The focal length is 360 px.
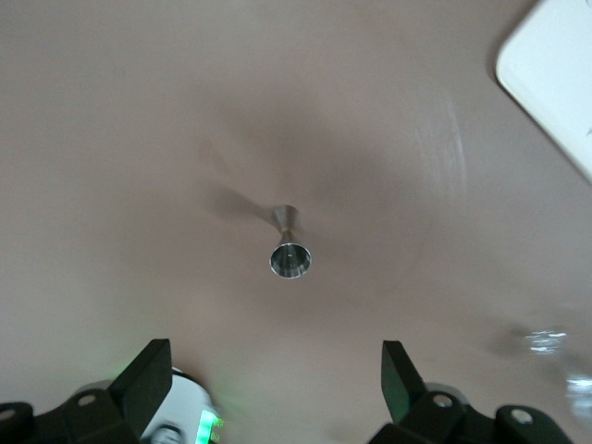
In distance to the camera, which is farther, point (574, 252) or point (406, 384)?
point (574, 252)

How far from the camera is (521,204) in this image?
1.780 feet

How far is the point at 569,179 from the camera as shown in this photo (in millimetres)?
530

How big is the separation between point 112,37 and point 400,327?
0.600 m

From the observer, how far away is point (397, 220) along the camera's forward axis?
0.534 meters

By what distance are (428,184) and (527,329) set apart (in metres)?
0.393

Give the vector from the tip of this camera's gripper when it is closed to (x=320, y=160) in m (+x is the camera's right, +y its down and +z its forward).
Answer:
(0.039, -0.149, 0.314)

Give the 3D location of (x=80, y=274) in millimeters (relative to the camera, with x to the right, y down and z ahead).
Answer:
(-321, 71, 521)

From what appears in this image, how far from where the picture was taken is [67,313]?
0.550 meters

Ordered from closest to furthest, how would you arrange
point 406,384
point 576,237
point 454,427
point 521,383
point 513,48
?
point 454,427 → point 406,384 → point 513,48 → point 576,237 → point 521,383

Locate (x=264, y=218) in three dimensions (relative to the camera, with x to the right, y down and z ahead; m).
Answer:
(-0.049, -0.010, 0.510)

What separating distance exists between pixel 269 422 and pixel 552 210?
643 millimetres

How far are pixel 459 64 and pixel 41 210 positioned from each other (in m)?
0.569

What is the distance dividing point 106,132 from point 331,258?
0.349 m

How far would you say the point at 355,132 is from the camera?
46.6 centimetres

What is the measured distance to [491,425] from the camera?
101 mm

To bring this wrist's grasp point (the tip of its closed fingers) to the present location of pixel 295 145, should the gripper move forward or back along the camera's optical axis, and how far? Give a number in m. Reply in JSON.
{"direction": "forward", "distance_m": 0.301}

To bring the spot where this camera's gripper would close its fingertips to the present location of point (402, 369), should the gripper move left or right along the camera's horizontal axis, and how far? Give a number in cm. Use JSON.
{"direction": "right", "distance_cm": 4.6}

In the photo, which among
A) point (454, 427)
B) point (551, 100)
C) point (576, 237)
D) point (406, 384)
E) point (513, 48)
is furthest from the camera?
point (576, 237)

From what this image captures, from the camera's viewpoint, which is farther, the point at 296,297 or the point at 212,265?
the point at 296,297

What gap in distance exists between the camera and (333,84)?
435mm

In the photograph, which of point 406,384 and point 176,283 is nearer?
point 406,384

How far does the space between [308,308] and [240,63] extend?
381 mm

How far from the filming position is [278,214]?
1.635 ft

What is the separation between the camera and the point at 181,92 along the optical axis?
421mm

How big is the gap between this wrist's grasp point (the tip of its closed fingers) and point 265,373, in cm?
53.6

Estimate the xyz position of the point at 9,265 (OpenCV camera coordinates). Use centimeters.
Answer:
(-41.0, 5.7, 50.4)
